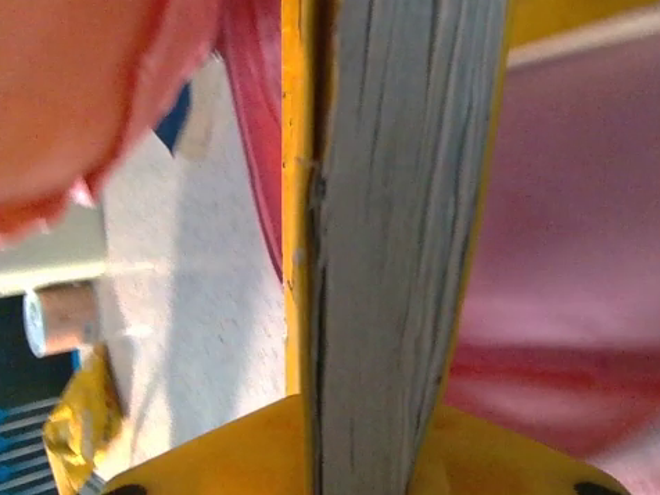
<question>The spot at (601, 296): how much farther than the spot at (437, 201) in inches? Format: JSON</question>
<answer>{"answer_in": 5.9}</answer>
<question>The spot at (515, 230): how much farther than the spot at (574, 20) in inches? Format: JSON</question>
<answer>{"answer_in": 1.5}</answer>
<question>The spot at (594, 53): how much farther than the spot at (155, 466) in inches? Format: JSON</question>
<answer>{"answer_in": 5.0}</answer>
<question>Could you estimate how far the spot at (94, 155) is from the camera in inches? Format: JSON</question>
<answer>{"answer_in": 7.1}</answer>
<question>So how far is the spot at (594, 53) from the spot at (515, 230) in inches? Format: JSON</question>
<answer>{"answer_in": 3.0}</answer>
<question>How far apart are the spot at (94, 155) and the spot at (601, 296) in real space, point to point in inches? Format: JSON</question>
<answer>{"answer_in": 7.4}</answer>
<question>Length of the straight line joining the spot at (574, 20) and the spot at (437, 201) in inches? Format: JSON</question>
<answer>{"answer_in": 7.0}</answer>
